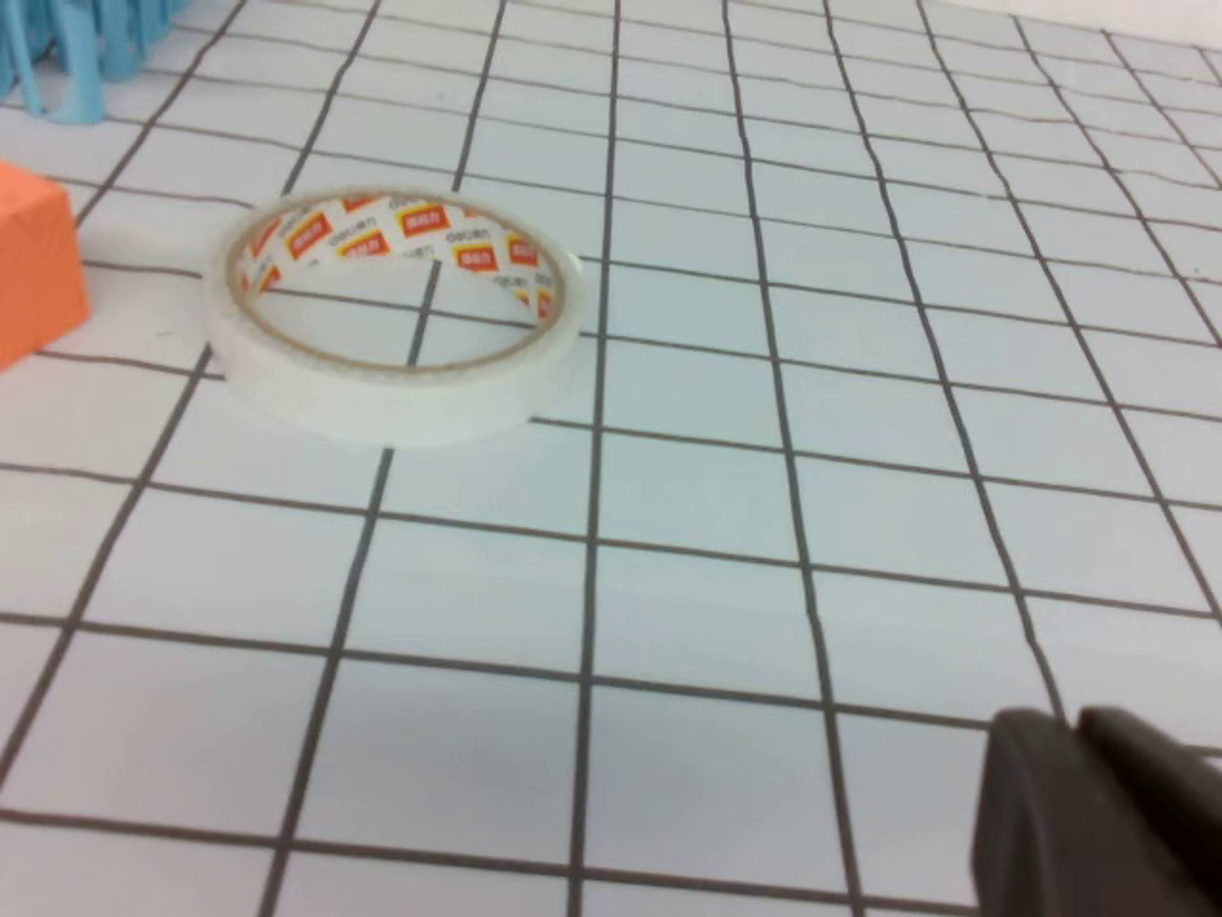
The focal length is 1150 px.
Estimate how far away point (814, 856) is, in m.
0.237
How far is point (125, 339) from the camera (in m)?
0.318
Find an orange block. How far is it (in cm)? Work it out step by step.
Pixel: (35, 258)
Opposite edges: (44, 178), (44, 346)
Size in pixels = 346 - 178 = 168 px
True size ≈ 4.4 cm
Depth = focal length * true size / size in pixels = 1150 * 4.4 / 168 = 30.1 cm
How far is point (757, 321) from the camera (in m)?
0.381
